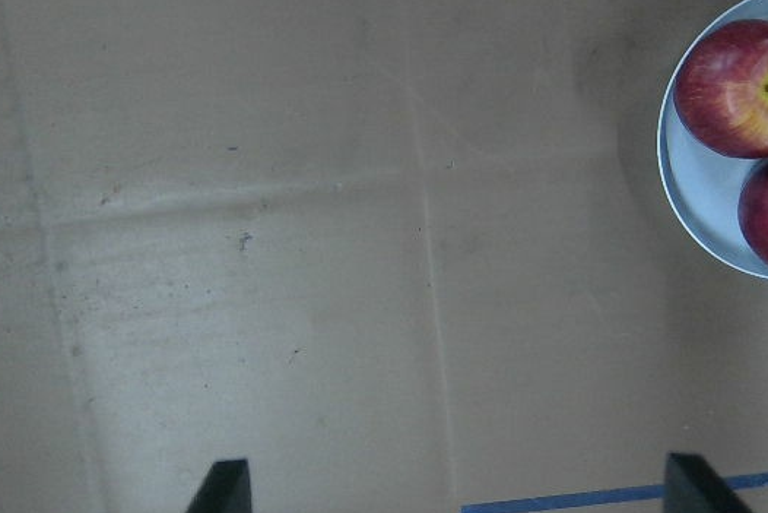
Input: For a narrow frame that holds only half the photo, left or right, which half should go in so the part of the plate located at (703, 180) is excluded? Format: JSON
Output: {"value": "left"}
Input: Which way must the camera pan, right or left, for the apple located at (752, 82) to arrive at the middle of the frame? Format: JSON
Output: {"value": "right"}
